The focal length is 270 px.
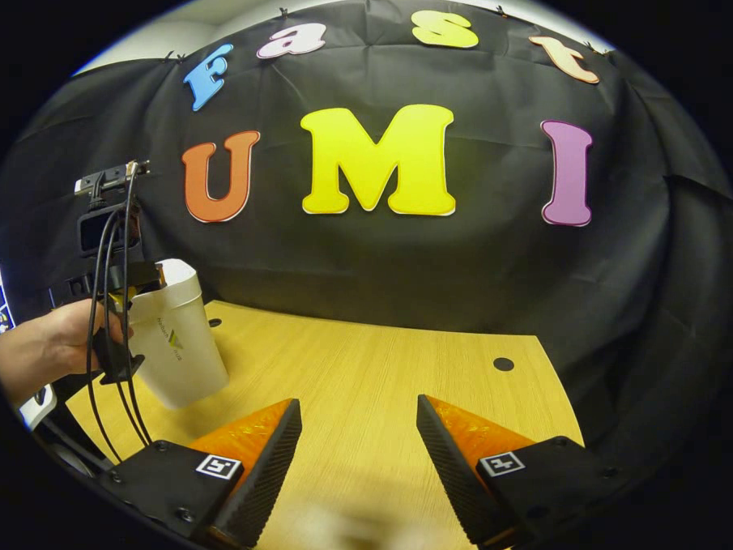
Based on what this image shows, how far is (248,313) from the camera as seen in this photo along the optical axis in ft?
2.681

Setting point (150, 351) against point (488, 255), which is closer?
point (150, 351)

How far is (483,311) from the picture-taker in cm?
65.9

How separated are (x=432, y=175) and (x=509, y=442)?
581 millimetres

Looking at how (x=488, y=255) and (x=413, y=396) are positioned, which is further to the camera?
(x=488, y=255)

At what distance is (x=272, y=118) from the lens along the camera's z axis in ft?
1.838

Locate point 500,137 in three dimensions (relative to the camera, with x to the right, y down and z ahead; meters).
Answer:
(0.314, -0.368, 0.461)

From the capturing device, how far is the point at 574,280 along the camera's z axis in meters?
0.537

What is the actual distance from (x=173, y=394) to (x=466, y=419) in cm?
57.2

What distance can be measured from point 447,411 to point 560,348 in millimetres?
798

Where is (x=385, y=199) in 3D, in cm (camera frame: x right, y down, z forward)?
(4.4, -20.2, 58.7)

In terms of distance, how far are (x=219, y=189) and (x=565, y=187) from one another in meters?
0.952

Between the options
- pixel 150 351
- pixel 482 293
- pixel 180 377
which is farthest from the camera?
pixel 482 293

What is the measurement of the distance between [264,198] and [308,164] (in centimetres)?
16.6

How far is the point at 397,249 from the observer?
0.630m

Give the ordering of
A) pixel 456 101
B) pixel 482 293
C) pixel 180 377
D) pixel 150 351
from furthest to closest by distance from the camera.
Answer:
pixel 482 293
pixel 456 101
pixel 180 377
pixel 150 351

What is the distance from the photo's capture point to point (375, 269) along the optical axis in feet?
2.195

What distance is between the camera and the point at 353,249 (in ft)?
2.155

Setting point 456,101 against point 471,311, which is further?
point 471,311

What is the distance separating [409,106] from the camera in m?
0.489

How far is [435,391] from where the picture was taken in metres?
0.502

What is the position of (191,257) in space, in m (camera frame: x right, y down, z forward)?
(-0.636, -0.081, 0.786)

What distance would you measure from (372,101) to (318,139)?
0.589 feet
